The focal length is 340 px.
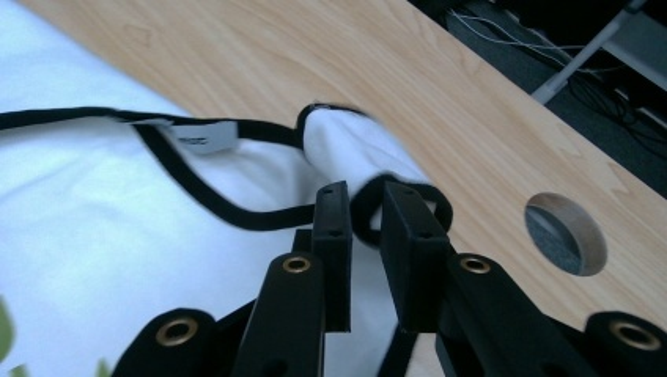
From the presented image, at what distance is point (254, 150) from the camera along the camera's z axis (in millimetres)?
160

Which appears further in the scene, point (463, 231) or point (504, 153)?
point (504, 153)

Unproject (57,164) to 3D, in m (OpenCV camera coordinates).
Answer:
(-0.115, -0.011, 0.142)

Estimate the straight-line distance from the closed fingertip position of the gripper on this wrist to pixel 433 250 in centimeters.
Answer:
4.1

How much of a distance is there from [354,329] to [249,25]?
0.19m

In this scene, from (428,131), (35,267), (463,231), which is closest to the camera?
(35,267)

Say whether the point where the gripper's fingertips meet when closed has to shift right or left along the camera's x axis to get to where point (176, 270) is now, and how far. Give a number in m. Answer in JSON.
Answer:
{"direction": "left", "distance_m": 0.069}

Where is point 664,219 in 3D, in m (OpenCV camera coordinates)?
(0.206, 0.019, 0.210)

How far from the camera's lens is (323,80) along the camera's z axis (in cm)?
20.7

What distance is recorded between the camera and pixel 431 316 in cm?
7.8

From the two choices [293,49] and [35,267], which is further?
[293,49]

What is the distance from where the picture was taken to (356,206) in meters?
0.11

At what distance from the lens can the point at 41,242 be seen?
12.6 cm

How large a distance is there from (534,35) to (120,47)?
2017 millimetres

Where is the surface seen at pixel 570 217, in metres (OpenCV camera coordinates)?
(0.140, 0.017, 0.199)

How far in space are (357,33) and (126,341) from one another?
221mm

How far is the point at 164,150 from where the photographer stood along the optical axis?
0.15 metres

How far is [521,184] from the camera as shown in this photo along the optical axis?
199 mm

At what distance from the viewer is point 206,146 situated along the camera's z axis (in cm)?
15.5

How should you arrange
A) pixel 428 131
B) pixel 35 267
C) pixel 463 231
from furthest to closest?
1. pixel 428 131
2. pixel 463 231
3. pixel 35 267

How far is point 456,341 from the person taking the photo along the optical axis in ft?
0.22

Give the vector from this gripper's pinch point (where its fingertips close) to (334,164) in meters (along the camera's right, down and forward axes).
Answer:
(-0.008, -0.018, 0.016)

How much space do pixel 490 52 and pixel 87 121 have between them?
1.74 m

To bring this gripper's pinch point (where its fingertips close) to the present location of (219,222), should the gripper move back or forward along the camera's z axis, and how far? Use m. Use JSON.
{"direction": "forward", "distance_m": 0.032}

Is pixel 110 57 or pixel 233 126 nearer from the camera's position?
pixel 233 126

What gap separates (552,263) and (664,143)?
1.86 meters

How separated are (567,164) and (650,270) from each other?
73mm
